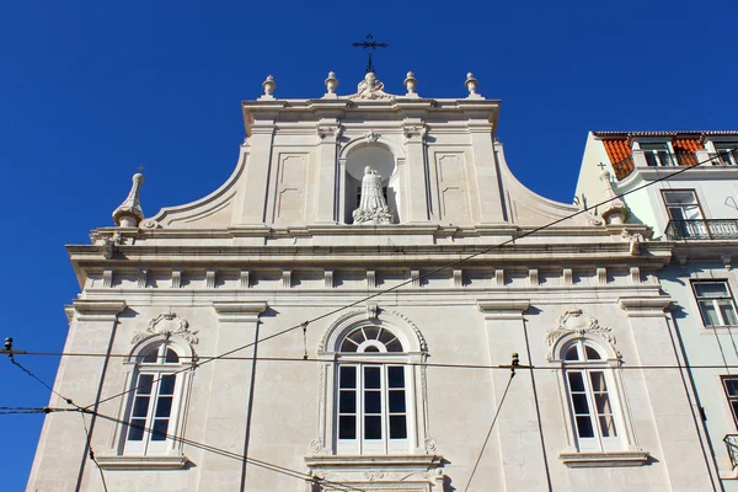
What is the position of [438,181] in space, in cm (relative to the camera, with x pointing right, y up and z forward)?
(200, 186, 2259)

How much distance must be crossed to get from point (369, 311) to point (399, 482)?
4.37 meters

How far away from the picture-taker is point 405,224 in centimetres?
2120

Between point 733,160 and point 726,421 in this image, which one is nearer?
point 726,421

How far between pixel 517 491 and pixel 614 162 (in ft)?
40.2

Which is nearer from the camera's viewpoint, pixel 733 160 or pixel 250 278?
pixel 250 278

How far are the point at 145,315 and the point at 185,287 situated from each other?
121 centimetres

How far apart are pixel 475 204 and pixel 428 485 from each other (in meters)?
8.43

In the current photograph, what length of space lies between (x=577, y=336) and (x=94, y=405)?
11491 millimetres

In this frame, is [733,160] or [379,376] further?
[733,160]

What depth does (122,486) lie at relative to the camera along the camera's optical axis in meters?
16.6

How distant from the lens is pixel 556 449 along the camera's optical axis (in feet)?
56.5

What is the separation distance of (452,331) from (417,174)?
5.45 metres

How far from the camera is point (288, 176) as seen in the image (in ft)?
74.6

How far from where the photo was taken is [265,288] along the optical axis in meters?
19.9

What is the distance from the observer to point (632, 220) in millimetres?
22969

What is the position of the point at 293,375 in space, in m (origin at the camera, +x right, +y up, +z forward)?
(-1.77, -3.04, 18.34)

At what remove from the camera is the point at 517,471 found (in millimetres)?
16844

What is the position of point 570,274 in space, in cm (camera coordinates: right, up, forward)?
(514, -74, 2002)

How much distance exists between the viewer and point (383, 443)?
57.2 ft

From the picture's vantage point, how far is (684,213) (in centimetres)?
2277
